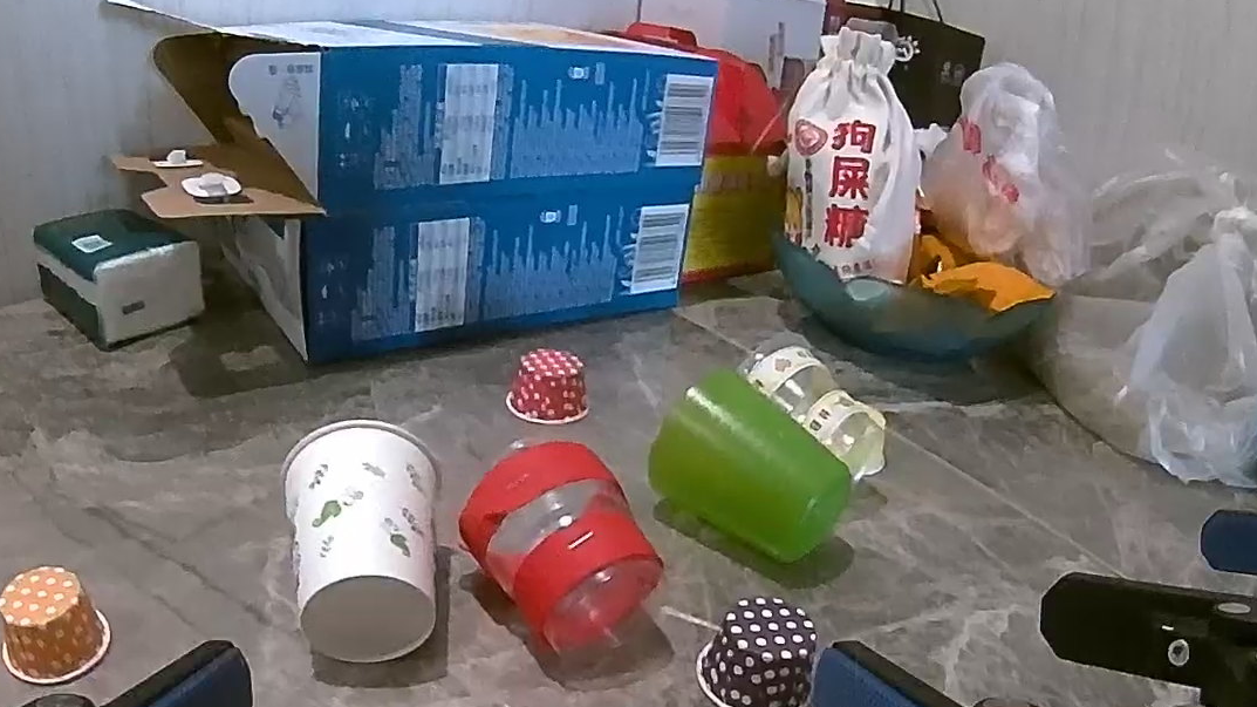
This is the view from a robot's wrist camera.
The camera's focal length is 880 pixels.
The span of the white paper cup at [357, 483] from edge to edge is 55 mm.
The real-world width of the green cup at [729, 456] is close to 64 mm.
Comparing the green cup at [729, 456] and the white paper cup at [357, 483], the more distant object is the green cup.
